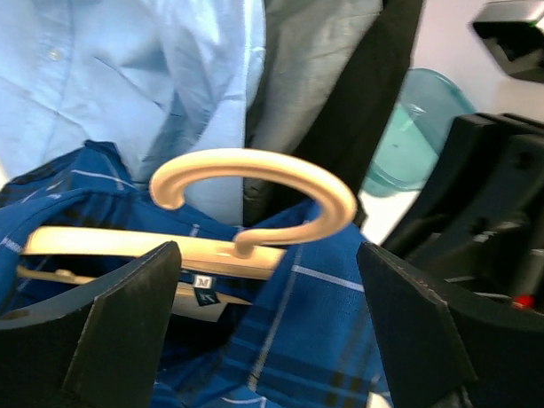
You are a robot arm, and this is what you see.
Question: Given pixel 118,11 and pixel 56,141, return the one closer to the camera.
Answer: pixel 118,11

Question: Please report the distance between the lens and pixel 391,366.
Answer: 114 mm

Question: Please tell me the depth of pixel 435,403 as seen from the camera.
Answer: 84 mm

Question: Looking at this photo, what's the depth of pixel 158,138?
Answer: 329 mm

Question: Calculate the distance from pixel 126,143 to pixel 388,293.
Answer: 305 mm

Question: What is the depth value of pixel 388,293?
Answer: 117 mm

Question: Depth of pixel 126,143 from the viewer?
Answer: 343 mm

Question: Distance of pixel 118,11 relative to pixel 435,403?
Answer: 321 mm

